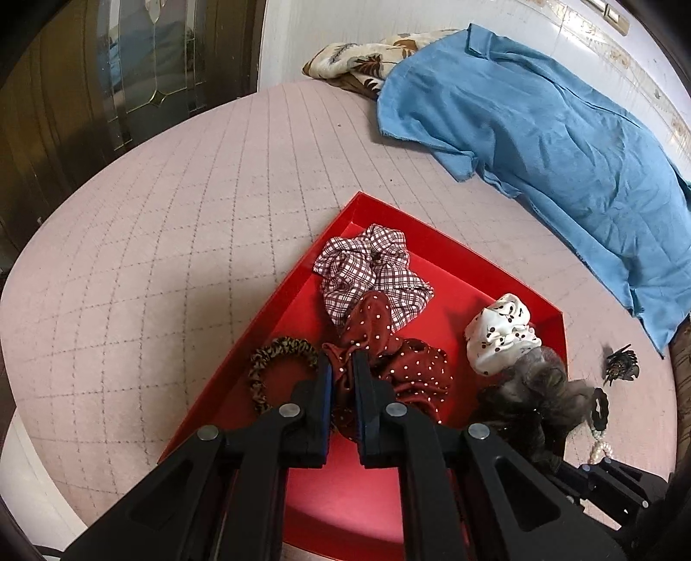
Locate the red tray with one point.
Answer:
(302, 281)

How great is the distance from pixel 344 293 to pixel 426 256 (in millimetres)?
109

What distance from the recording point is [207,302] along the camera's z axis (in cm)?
17.0

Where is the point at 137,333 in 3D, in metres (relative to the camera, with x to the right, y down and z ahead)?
(-0.145, 0.031, 0.143)

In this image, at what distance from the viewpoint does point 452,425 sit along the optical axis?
0.503ft

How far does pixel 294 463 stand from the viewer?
6.5 centimetres

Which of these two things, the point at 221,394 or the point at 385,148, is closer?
the point at 221,394

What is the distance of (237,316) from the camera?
17.0 centimetres

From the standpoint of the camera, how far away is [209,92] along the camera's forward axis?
621 millimetres

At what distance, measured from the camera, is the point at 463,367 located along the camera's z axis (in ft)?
0.591

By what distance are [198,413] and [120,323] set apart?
10.7cm

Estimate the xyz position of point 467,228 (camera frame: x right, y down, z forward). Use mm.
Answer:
(151, -74, 291)

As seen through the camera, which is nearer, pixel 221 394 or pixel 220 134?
pixel 221 394

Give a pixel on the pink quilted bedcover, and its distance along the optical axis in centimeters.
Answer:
(173,242), 19.4 centimeters

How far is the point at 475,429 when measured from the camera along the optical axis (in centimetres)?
6.6

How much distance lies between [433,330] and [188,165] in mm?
328

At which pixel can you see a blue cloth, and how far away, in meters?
(540, 143), 0.318 meters

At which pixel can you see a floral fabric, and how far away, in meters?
(350, 65), 0.428 meters

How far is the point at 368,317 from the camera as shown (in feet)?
0.447

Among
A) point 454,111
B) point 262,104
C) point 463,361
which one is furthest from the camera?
point 262,104

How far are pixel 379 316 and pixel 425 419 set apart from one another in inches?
2.74
